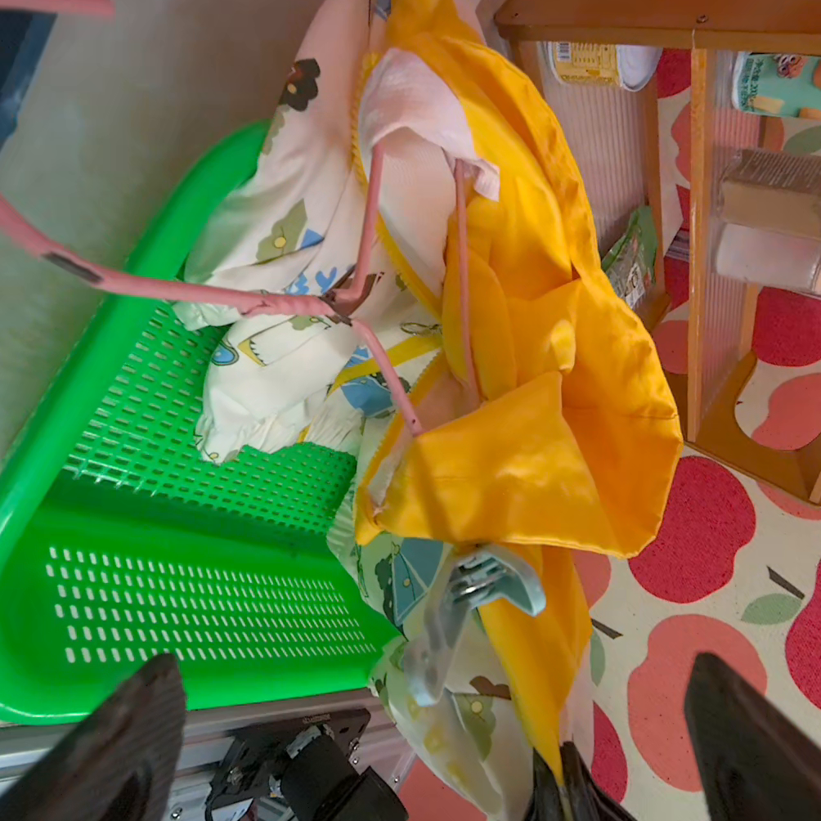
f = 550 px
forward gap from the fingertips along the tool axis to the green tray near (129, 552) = 18.4 cm
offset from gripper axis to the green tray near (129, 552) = 18.2 cm to the left; 15.5 cm down
